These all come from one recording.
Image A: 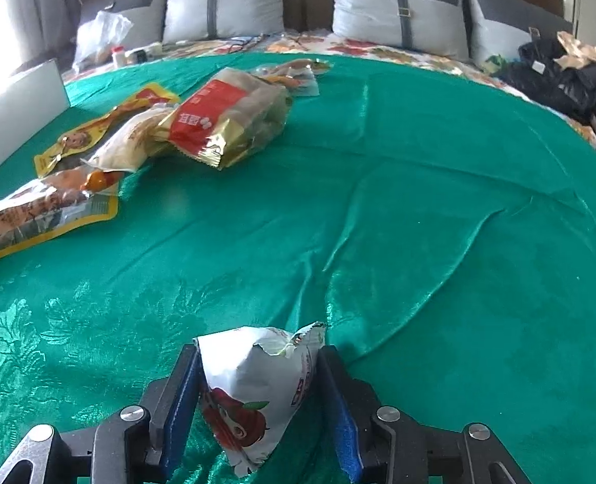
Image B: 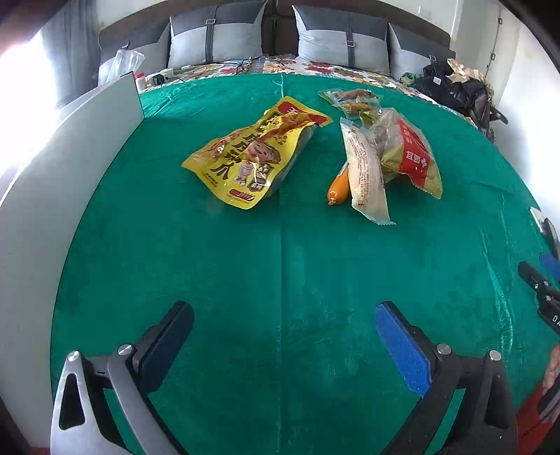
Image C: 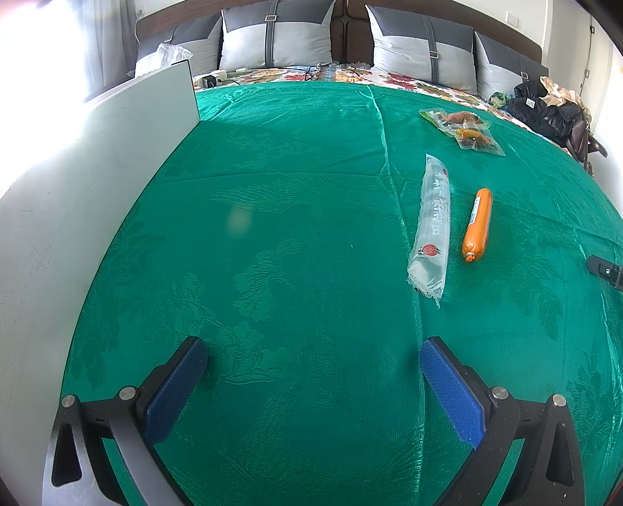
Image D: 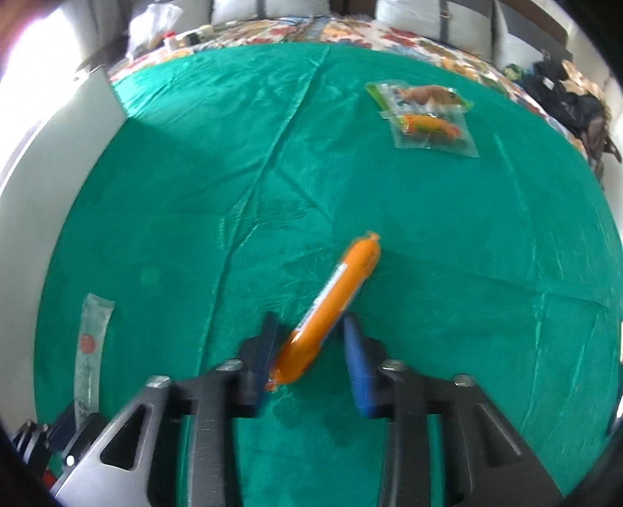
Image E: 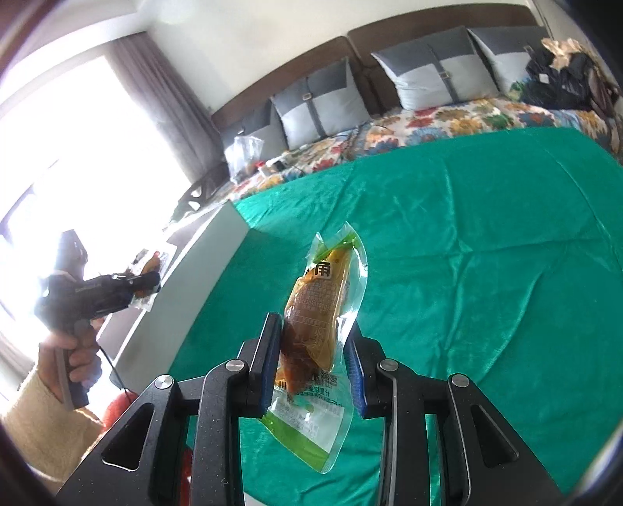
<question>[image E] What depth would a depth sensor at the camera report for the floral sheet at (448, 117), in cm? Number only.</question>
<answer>74.2</answer>
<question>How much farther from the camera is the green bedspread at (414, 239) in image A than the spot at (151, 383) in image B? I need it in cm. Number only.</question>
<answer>11.8</answer>
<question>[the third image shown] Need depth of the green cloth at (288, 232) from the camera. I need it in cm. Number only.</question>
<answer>15.8</answer>
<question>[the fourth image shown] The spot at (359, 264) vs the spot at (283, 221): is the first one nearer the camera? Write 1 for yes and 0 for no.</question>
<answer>1</answer>
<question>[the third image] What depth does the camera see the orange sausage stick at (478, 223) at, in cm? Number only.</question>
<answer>14.4</answer>
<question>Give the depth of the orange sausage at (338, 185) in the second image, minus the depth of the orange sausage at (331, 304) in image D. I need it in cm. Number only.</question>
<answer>5.5</answer>
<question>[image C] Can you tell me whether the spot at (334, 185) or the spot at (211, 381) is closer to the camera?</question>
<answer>spot at (211, 381)</answer>
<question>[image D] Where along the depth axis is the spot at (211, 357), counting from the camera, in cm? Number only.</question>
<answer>11.9</answer>
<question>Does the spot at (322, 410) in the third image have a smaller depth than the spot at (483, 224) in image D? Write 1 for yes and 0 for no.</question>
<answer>1</answer>
